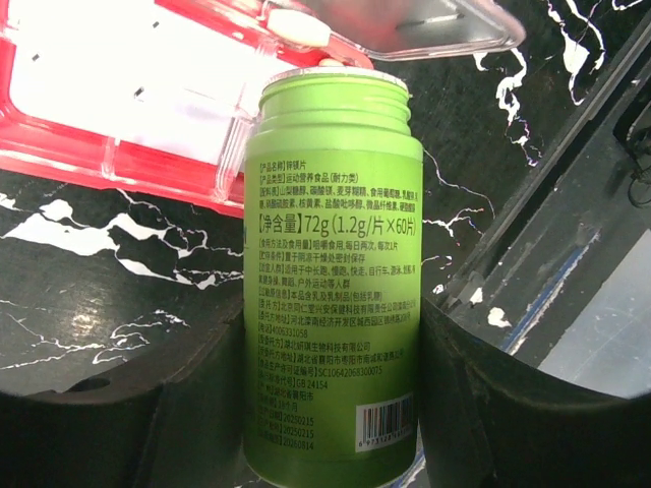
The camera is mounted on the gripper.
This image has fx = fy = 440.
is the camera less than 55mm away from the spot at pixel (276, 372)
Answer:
No
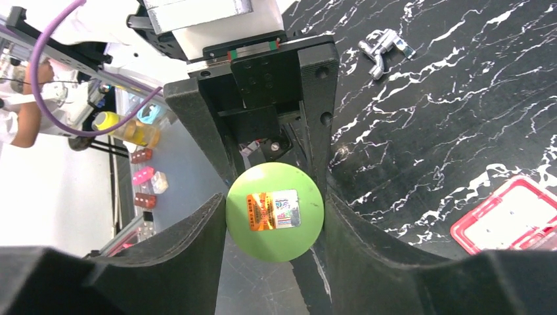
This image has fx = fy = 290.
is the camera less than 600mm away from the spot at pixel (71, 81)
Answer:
No
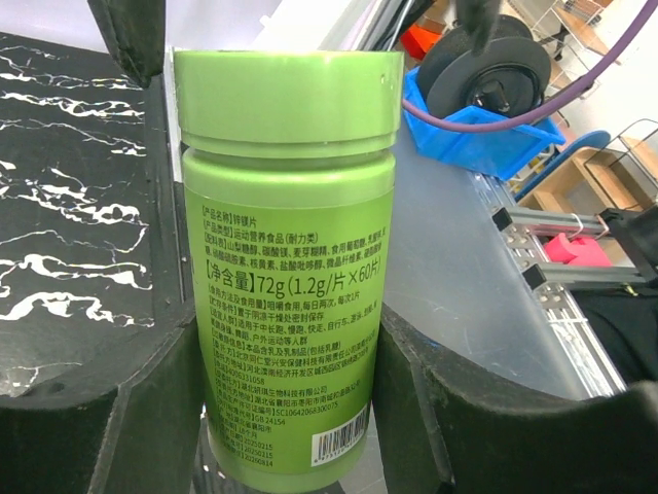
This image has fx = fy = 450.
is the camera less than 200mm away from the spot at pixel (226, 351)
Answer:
Yes
